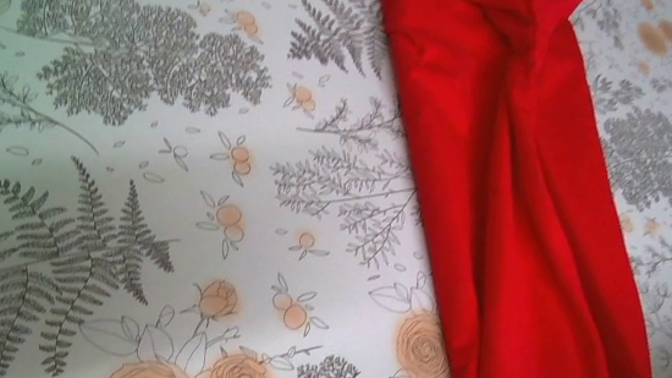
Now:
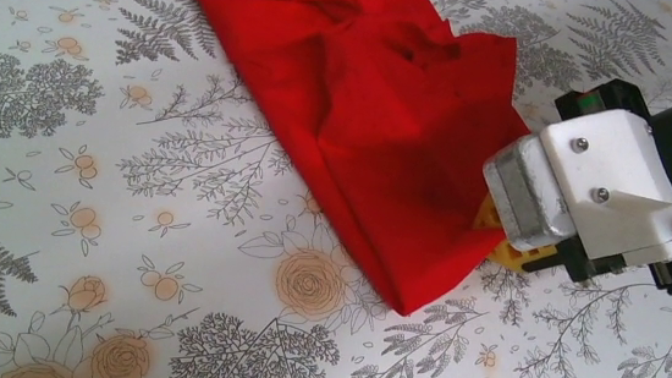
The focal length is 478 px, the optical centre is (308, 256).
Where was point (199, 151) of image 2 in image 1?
[350, 176]
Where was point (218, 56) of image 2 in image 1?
[384, 79]
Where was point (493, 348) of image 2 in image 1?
out of view
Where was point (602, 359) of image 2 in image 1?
out of view
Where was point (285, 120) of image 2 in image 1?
[440, 172]
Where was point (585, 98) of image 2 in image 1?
moved
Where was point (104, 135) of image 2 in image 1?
[264, 131]
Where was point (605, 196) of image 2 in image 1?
out of view
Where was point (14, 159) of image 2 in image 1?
[173, 131]
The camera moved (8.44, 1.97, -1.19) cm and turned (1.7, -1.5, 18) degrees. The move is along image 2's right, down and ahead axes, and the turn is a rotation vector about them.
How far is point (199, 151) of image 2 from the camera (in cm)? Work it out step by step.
In image 1: (350, 176)
Lens distortion: small
With the camera's turn undone = (350, 176) rotated by (-1.7, 1.5, -18) degrees = (338, 179)
Disparity in x = 338 - 199 = 139 px
Pixels from centre = 338 - 308 = 30 px
Depth = (focal length × move right - pixels from centre × move ahead) / disparity = (478 × 8.44 - 30 × (-1.19)) / 139 = (4034.32 - (-35.7)) / 139 = 4070.02 / 139 = 29.3 cm
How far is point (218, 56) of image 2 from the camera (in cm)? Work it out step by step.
In image 1: (384, 79)
Lens distortion: small
With the camera's turn undone = (384, 79) rotated by (-1.7, 1.5, -18) degrees = (340, 78)
Disparity in x = 340 - 218 = 122 px
Pixels from centre = 340 - 308 = 32 px
Depth = (focal length × move right - pixels from centre × move ahead) / disparity = (478 × 8.44 - 32 × (-1.19)) / 122 = (4034.32 - (-38.08)) / 122 = 4072.4 / 122 = 33.4 cm
